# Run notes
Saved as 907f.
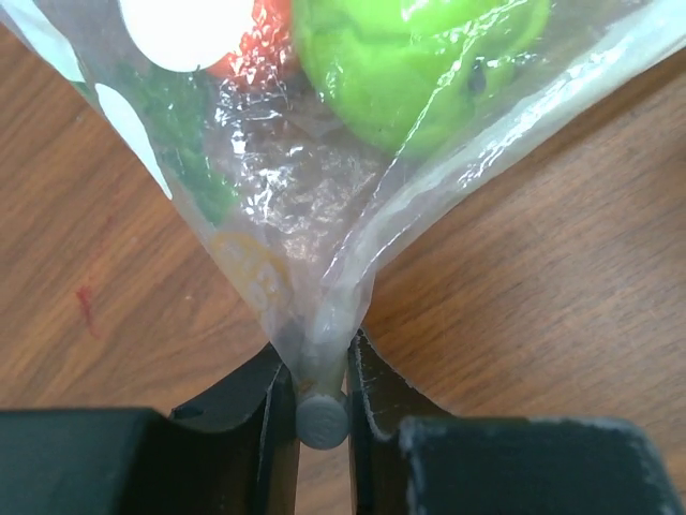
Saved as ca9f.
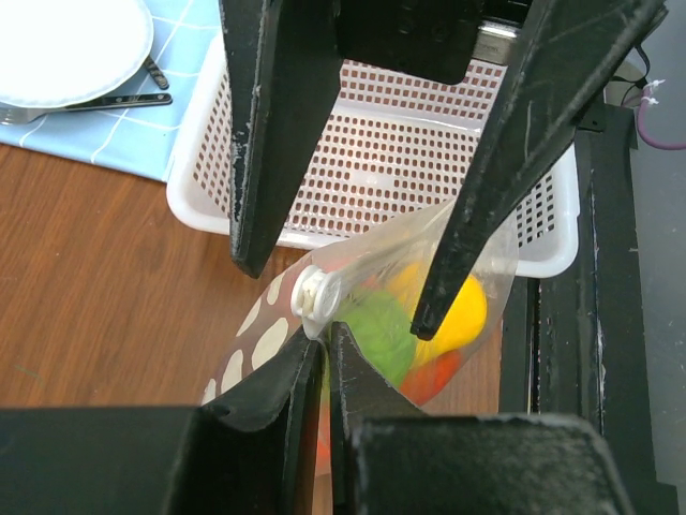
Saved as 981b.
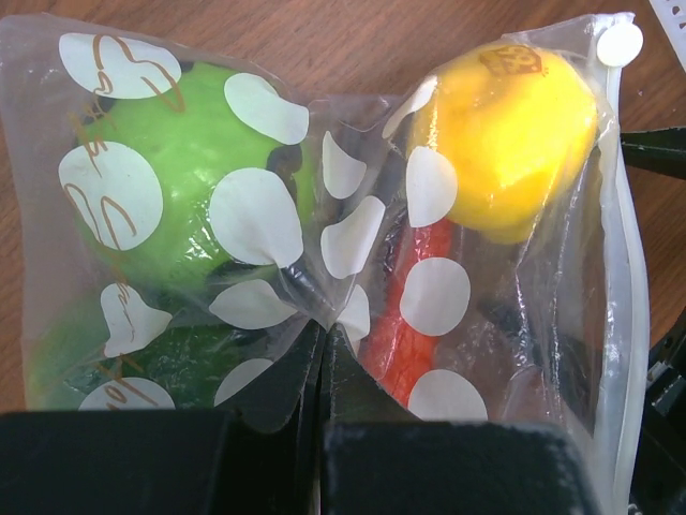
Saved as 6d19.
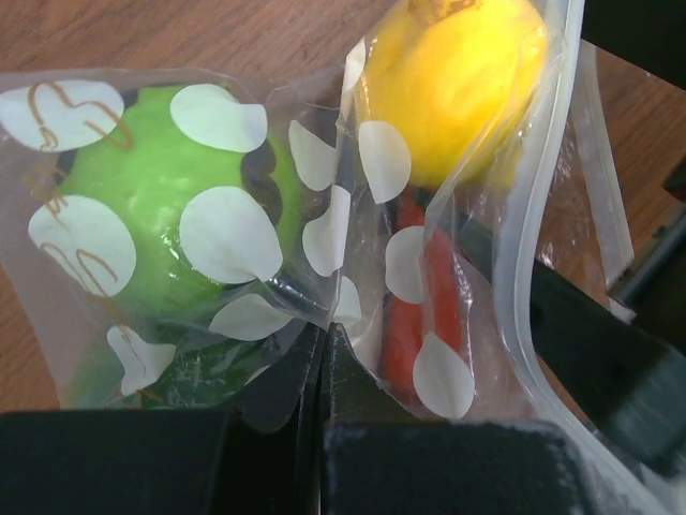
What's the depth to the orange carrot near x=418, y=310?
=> Approximately 160 mm.
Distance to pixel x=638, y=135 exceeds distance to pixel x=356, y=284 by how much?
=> Approximately 86 mm.
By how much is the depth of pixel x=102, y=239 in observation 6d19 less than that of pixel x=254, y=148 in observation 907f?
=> 22 mm.
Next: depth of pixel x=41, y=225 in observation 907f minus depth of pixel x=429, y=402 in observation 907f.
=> Approximately 132 mm.
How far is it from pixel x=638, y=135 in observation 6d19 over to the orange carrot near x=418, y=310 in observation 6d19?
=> Approximately 197 mm.
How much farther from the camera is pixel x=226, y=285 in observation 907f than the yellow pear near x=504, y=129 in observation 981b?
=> 36 mm.
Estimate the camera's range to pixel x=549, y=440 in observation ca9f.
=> Approximately 33 mm.
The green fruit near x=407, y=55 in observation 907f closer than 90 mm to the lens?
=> No.
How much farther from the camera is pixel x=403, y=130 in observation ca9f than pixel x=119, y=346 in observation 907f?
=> 301 mm.
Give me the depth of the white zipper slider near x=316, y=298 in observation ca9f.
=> Approximately 118 mm.
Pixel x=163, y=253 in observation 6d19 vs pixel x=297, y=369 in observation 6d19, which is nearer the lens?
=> Pixel x=297, y=369 in observation 6d19.
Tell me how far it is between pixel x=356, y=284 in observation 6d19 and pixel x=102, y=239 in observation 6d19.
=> Approximately 90 mm.
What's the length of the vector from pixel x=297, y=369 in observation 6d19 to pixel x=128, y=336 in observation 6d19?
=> Approximately 92 mm.
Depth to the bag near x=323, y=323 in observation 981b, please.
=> Approximately 136 mm.
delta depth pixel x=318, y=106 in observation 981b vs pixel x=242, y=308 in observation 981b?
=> Approximately 70 mm.
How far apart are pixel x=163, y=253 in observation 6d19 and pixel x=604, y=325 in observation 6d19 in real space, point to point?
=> Approximately 129 mm.
